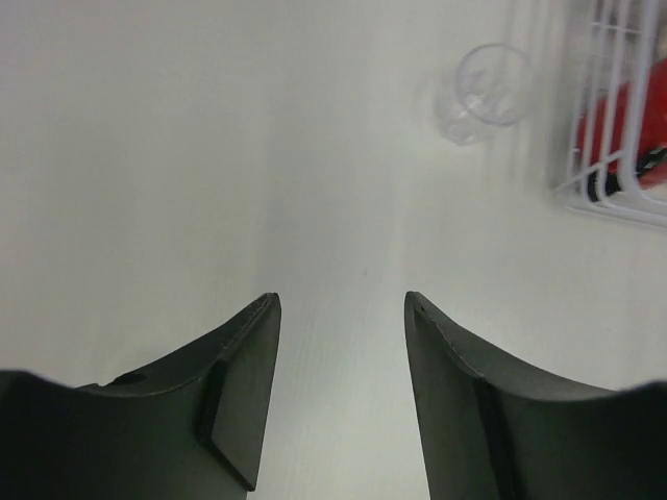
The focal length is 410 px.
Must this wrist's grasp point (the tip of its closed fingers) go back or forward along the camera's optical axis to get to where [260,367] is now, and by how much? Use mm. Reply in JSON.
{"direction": "back", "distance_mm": 35}

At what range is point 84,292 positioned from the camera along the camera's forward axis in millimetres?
339

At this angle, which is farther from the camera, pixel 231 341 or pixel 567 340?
pixel 567 340

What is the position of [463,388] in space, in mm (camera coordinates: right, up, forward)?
(23, -25, 75)

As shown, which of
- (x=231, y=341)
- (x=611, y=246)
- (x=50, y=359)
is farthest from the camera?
(x=611, y=246)

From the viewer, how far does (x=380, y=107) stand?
0.366m

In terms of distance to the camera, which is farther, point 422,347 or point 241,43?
point 241,43

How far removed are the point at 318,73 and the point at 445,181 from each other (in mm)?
150

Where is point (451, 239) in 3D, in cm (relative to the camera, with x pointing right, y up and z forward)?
(9.9, 1.0, 35.9)

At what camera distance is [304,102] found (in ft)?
1.191

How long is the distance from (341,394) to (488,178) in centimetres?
22.9

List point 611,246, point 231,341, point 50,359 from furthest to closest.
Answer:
point 611,246 → point 50,359 → point 231,341

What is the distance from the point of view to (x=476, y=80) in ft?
1.224

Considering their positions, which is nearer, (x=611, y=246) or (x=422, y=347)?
(x=422, y=347)

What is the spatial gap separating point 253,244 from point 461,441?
0.959 ft

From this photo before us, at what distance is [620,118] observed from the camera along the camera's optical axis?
30.2cm

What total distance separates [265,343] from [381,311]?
23.8cm

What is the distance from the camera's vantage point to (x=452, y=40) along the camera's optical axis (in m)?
0.375

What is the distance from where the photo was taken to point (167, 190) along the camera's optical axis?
0.350 metres

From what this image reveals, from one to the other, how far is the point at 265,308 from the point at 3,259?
33.7 cm

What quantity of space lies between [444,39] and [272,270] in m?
0.265

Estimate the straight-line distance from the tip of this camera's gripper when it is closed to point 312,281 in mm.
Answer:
202

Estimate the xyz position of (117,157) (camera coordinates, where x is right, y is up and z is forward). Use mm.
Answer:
(-192, 81, 350)

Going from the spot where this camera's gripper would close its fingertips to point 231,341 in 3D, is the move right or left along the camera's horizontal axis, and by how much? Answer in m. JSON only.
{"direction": "left", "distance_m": 0.026}

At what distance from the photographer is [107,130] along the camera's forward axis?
0.352 metres

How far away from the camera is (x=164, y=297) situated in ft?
1.124

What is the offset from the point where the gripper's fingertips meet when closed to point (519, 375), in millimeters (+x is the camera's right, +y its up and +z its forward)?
(32, -4, -76)
